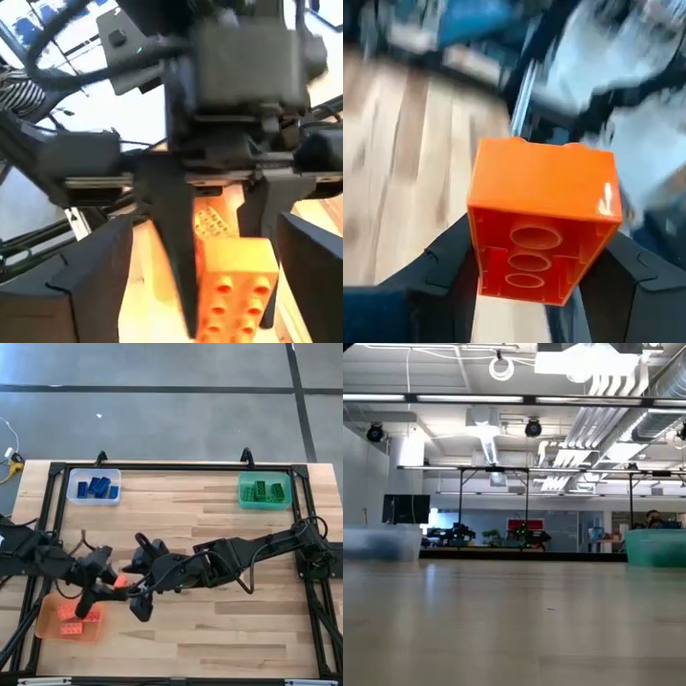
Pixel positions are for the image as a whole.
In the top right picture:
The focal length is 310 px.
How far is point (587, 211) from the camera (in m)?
0.064
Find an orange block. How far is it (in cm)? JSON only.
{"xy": [541, 228], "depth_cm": 7.6}
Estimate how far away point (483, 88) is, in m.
0.711
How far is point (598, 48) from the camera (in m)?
4.244
